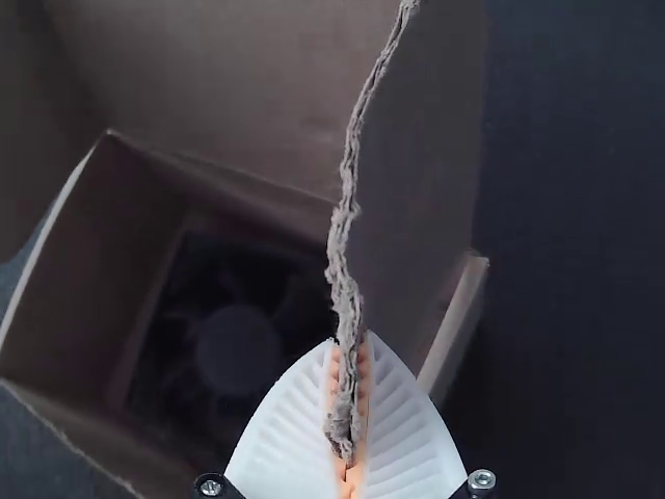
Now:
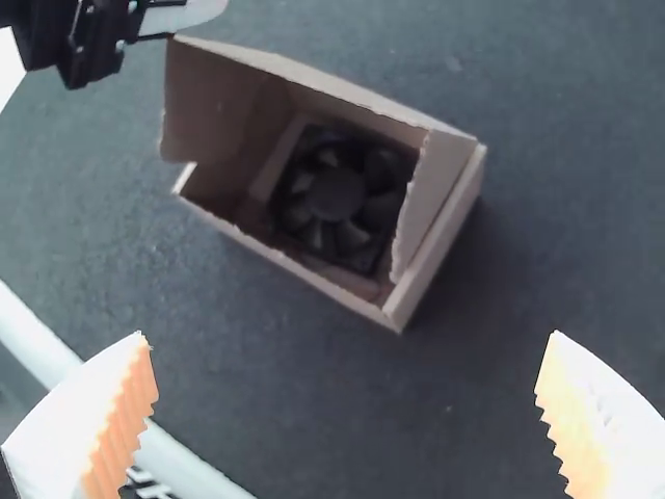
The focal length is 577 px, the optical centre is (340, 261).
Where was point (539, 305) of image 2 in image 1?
[576, 494]
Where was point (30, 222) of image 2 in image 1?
out of view
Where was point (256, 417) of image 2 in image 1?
out of view
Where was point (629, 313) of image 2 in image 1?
out of view
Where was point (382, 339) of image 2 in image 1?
out of view
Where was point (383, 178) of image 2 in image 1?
[311, 318]
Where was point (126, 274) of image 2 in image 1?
[14, 436]
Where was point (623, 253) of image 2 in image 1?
out of view
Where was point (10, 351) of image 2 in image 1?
out of view
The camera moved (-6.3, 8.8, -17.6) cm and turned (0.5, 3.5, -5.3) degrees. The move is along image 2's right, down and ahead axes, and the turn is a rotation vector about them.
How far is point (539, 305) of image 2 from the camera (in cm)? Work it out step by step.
Match in image 1: (576, 494)
Lens distortion: too large to triangulate
Depth by eye: about 40.8 cm
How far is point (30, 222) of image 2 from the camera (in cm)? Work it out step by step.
Match in image 1: out of view, so can't triangulate
Depth by eye: about 50.9 cm
